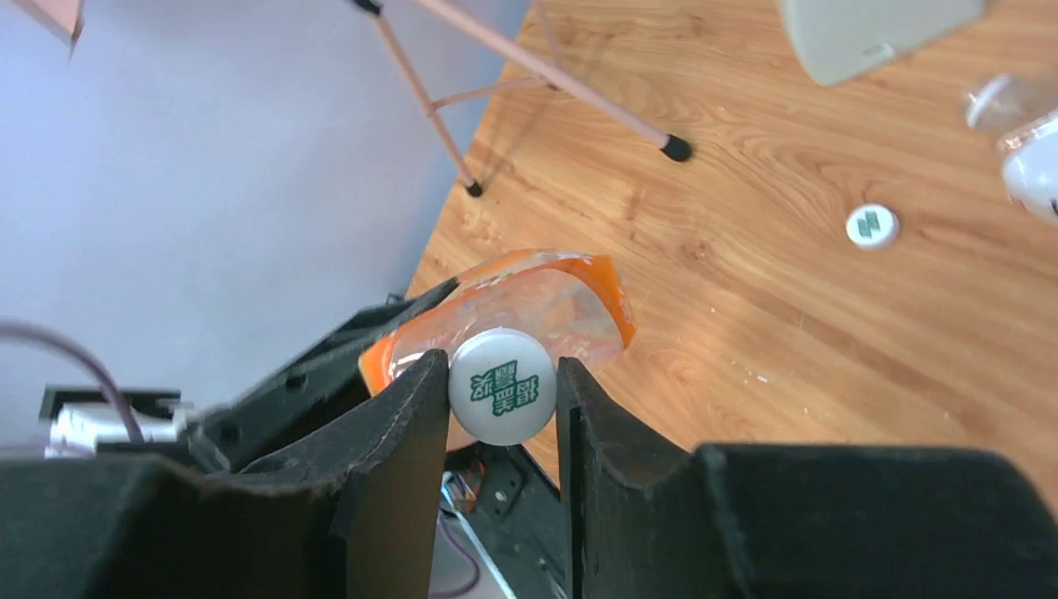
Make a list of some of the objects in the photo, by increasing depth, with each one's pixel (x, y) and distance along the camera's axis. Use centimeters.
- clear orange plastic container: [575, 305]; 18.0 cm
- clear plastic bottle: [1019, 115]; 30.9 cm

